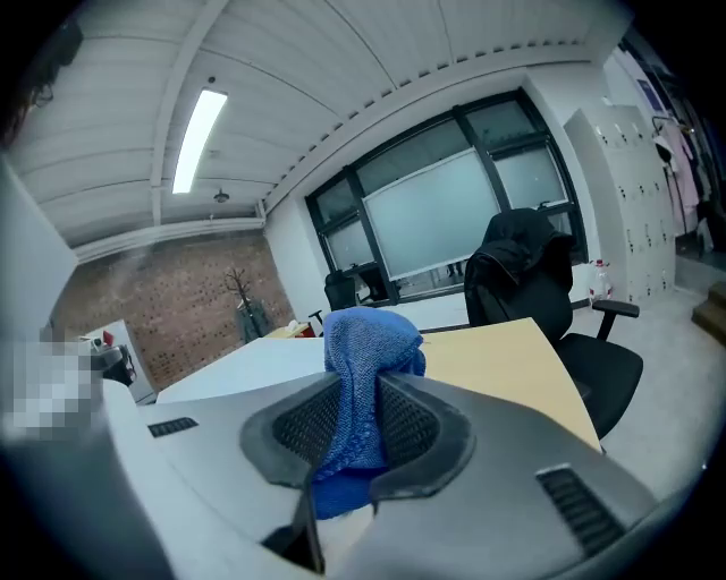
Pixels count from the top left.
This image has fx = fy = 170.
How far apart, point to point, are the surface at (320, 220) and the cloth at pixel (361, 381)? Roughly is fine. Around 3.1 metres.
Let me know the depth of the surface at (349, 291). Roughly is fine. Around 2.3 metres.
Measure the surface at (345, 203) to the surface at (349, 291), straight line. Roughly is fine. Around 1.5 metres.
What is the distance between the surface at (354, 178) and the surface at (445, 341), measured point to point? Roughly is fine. Around 2.6 metres.
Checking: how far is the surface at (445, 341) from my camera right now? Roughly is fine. Around 0.6 metres.
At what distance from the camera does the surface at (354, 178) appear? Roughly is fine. Around 2.4 metres.
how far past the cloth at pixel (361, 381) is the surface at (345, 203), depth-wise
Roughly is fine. Around 2.5 metres.
